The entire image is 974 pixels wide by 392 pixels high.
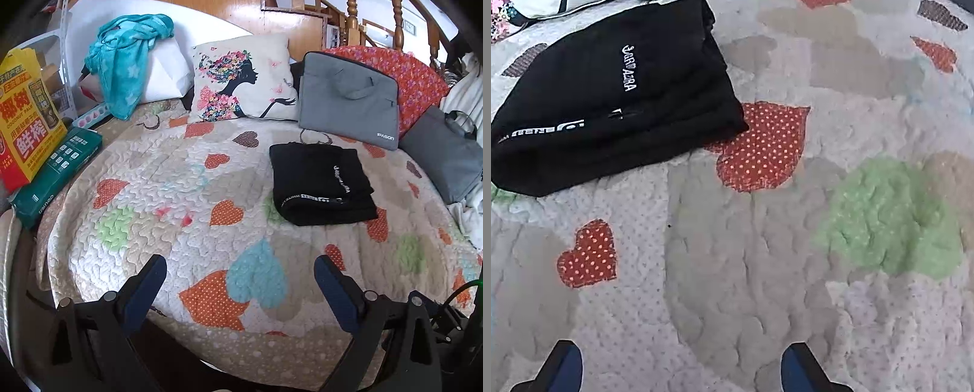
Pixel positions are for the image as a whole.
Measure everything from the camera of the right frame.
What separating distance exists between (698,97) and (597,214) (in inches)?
4.00

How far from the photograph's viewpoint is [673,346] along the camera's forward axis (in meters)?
0.167

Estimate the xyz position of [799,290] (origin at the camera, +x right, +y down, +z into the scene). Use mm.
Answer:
(33, 45, 176)

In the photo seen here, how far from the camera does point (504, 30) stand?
1.605 feet

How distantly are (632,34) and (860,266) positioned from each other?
0.245 meters

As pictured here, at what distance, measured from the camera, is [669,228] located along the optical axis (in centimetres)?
20.8

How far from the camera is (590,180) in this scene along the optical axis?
0.242 meters

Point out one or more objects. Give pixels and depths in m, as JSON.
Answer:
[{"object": "folded black pants", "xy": [612, 96], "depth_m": 0.237}, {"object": "heart quilt", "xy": [869, 304], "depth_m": 0.165}]

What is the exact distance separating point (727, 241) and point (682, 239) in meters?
0.025

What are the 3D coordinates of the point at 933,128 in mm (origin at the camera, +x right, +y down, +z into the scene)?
(153, -55, 254)

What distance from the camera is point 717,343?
0.165m

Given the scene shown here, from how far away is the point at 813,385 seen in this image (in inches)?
3.40

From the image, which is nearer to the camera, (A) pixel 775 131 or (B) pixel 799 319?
(B) pixel 799 319

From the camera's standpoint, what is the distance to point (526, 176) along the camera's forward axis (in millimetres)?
235

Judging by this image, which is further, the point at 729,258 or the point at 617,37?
the point at 617,37

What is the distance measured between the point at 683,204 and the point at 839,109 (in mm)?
144

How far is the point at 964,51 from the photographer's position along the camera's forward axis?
34.8 cm

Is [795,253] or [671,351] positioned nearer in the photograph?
[671,351]
